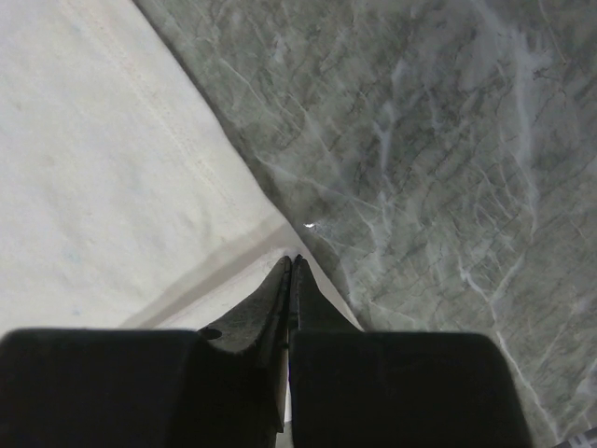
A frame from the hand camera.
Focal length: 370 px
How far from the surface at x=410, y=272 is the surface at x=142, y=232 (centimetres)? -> 12.9 cm
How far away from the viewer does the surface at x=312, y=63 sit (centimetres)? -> 13.5 cm
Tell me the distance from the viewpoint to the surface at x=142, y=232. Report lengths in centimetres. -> 17.0 cm
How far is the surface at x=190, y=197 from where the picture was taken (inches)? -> 6.3 in
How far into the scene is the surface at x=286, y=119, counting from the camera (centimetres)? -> 14.5 cm
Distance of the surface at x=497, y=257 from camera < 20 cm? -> yes
